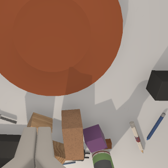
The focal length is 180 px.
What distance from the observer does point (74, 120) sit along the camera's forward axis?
1.271ft

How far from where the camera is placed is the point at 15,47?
1.044ft

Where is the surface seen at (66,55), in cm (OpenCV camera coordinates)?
(-3.6, -5.5, 34.1)

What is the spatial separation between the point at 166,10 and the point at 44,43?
0.219 metres

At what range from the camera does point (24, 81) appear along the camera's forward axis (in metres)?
0.348

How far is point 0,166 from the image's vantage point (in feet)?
1.599

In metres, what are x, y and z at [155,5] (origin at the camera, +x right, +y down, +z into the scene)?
(0.117, -0.132, 0.322)

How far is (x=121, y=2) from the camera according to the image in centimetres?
30.9

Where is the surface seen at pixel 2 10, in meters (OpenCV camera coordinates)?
(-0.137, -0.122, 0.276)

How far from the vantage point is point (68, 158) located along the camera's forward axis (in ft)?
1.379

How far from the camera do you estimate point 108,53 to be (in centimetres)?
34.1

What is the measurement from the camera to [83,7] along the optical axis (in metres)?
0.299

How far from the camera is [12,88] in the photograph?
0.368 meters
